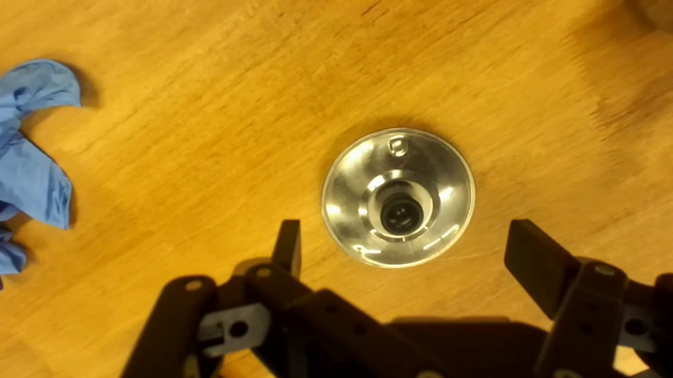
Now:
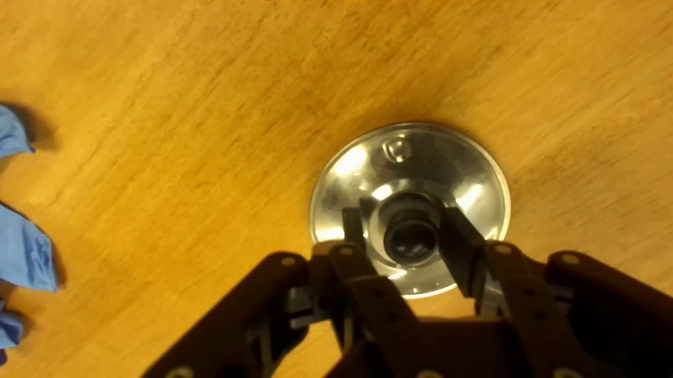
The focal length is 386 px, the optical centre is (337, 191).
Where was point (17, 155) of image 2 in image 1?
[63, 107]
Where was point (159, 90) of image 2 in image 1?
[196, 75]
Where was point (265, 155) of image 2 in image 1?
[271, 140]
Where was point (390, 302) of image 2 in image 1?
on the gripper
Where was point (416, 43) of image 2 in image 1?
[398, 74]
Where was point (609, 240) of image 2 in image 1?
hidden
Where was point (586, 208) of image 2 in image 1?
[504, 216]
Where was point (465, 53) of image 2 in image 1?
[432, 87]
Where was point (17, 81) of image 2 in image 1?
[78, 48]
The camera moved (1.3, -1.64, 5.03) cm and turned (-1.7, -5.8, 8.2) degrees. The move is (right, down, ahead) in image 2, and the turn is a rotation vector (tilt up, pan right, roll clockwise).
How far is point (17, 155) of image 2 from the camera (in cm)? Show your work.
In image 1: (63, 107)
Lens distortion: small
Corrected for the turn = (63, 107) rotated by (1.7, 5.8, -8.2) degrees = (108, 136)
Parallax in x = 108 − 17 = 91 px
Pixels from centre = 108 − 337 = -229 px
Depth = (focal length × move right − pixels from centre × move ahead) ÷ parallax = (386 × 1.3 − (-229) × 5.03) ÷ 91 = (501.8 − (-1151.87)) ÷ 91 = 1653.67 ÷ 91 = 18.2 cm
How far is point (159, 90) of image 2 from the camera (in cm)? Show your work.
In image 1: (196, 75)
Lens distortion: small
Corrected for the turn = (196, 75) rotated by (1.7, 5.8, -8.2) degrees = (222, 85)
Parallax in x = 222 − 159 = 63 px
Pixels from centre = 222 − 337 = -115 px
Depth = (focal length × move right − pixels from centre × move ahead) ÷ parallax = (386 × 1.3 − (-115) × 5.03) ÷ 63 = (501.8 − (-578.45)) ÷ 63 = 1080.25 ÷ 63 = 17.1 cm
